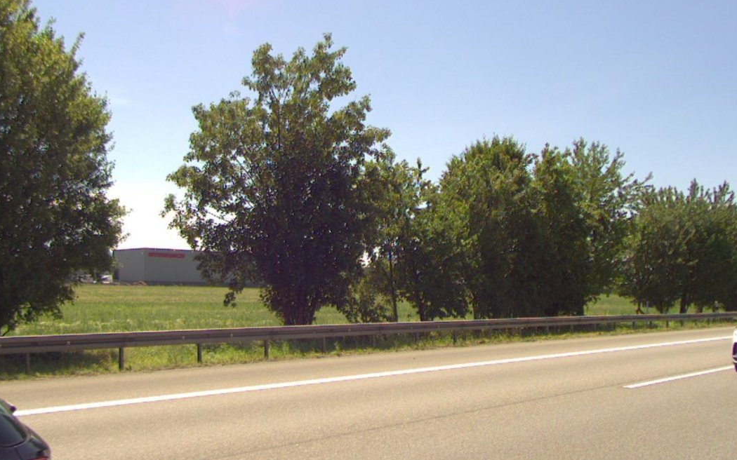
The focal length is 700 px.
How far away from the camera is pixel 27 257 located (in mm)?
16491

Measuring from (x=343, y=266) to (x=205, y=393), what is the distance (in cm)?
1412

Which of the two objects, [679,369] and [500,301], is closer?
[679,369]

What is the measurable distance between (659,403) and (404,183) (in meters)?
22.3

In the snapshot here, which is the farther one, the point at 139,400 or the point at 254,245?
the point at 254,245

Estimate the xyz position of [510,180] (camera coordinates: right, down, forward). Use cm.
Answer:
(613, -202, 3227)

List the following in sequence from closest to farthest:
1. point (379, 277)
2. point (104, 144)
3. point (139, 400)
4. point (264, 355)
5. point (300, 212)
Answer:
point (139, 400) → point (264, 355) → point (104, 144) → point (300, 212) → point (379, 277)

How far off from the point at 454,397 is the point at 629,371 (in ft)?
17.6

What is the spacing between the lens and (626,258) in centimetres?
4276

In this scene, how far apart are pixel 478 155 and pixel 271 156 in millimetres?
12477

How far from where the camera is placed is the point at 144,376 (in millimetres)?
11851

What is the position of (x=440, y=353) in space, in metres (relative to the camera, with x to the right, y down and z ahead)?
(1.76, 2.96, 17.54)

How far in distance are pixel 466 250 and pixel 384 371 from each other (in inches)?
636

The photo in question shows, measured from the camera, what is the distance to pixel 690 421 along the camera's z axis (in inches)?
337

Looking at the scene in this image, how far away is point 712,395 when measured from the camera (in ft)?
35.5

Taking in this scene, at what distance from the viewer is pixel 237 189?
23897mm

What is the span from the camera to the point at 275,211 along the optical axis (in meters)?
23.0

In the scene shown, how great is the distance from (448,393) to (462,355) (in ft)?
21.6

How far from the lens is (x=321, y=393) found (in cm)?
1013

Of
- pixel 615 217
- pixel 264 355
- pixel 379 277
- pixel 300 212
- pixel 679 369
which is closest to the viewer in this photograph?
pixel 679 369

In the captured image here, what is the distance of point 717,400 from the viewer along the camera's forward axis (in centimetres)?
1041

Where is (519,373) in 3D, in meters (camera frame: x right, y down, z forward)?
(2.78, 2.60, 13.37)

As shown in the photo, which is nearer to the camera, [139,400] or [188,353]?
[139,400]
